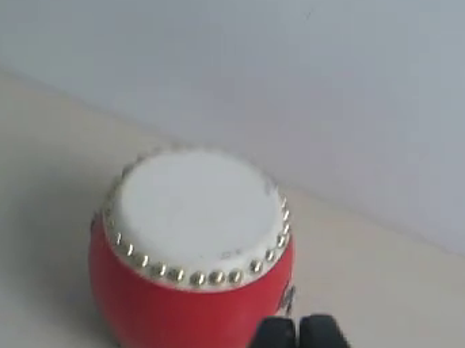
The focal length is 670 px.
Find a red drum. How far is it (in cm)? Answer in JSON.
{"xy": [190, 230], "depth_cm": 41.4}
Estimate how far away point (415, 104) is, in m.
0.521
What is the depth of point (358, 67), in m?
0.519
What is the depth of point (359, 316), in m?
0.528
